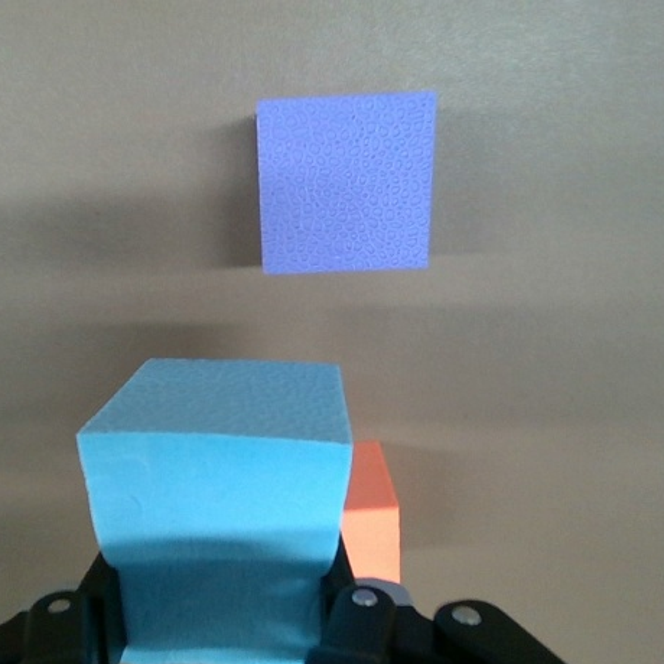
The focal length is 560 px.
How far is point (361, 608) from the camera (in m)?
0.112
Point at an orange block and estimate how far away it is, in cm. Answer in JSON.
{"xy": [370, 527], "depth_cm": 24.1}
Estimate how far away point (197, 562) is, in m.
0.125
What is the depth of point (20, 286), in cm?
27.0
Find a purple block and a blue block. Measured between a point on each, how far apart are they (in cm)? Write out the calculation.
Purple block: pixel (344, 159), depth ~ 18.6 cm
Blue block: pixel (217, 461), depth ~ 11.7 cm
Difference in the image plane ~ 9.4 cm
Depth difference = 18.6 - 11.7 = 6.9 cm
Straight-line distance = sqrt(difference in the image plane**2 + depth difference**2) = sqrt(9.4**2 + 6.9**2) = 11.7 cm
